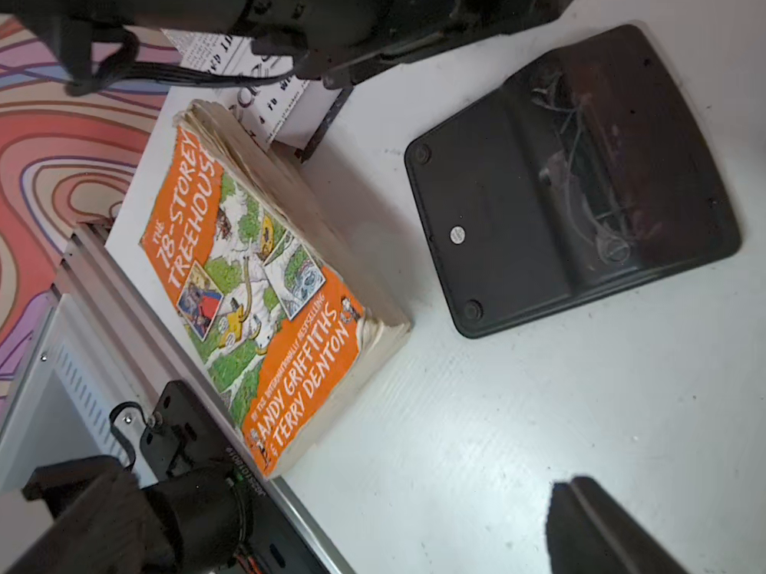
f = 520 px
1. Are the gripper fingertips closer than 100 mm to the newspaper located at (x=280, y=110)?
No.
